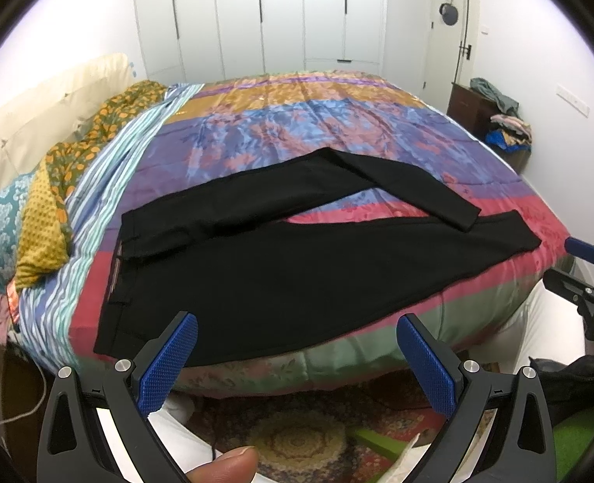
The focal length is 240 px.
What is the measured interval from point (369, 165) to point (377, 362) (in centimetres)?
42.6

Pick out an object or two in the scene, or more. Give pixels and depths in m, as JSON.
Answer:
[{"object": "patterned rug", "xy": [299, 436], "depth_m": 0.530}]

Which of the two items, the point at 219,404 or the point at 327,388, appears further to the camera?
the point at 219,404

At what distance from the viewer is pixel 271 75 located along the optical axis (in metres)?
1.301

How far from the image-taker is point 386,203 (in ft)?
1.542

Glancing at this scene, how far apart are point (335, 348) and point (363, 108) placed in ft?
2.842

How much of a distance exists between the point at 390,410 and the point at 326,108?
3.502ft

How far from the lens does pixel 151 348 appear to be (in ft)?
0.235

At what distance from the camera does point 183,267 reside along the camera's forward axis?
362 millimetres

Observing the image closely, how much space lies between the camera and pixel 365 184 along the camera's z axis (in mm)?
504

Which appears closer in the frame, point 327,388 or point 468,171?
point 327,388

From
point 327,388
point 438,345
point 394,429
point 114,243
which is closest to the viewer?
point 438,345

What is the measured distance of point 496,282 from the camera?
31.0 cm

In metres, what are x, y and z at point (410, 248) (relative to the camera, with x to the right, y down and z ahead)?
(0.188, 0.010, 0.369)

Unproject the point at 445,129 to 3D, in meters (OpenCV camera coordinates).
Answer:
(0.584, -0.446, 0.740)

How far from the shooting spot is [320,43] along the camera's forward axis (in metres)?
1.685

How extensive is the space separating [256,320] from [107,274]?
325 millimetres

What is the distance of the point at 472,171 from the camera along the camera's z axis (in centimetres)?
55.4
